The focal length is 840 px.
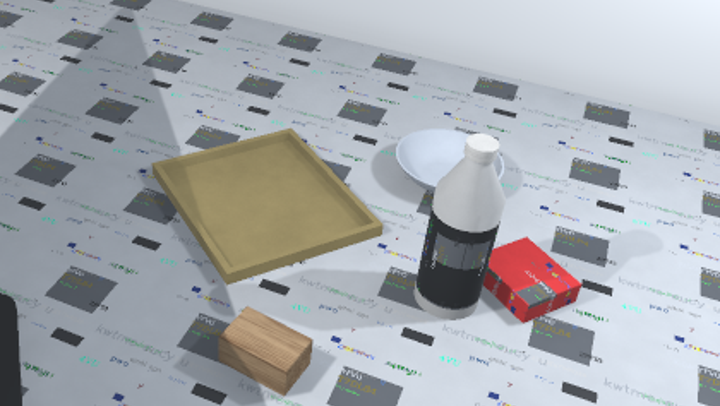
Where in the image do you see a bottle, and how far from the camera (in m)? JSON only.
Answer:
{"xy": [462, 233], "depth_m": 0.829}

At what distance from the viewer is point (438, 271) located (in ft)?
2.847

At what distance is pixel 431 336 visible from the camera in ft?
2.883

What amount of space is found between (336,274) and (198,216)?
0.179 m

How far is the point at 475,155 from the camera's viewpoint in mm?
796

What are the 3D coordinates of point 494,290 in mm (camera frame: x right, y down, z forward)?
(140, 92, 933)

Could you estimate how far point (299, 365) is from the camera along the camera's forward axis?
2.618 feet

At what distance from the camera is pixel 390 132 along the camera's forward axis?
1.166 metres

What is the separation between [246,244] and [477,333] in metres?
0.266

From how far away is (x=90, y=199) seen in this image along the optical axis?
3.213 feet

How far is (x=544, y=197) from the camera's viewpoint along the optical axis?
108.8 cm

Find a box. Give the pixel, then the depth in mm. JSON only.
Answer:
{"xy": [528, 280], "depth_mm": 923}

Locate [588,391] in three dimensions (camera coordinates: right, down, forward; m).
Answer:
(0.213, 0.178, 0.851)

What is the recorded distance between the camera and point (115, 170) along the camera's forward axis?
102.9cm

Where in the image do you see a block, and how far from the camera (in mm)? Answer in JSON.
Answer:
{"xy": [264, 350], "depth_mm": 787}
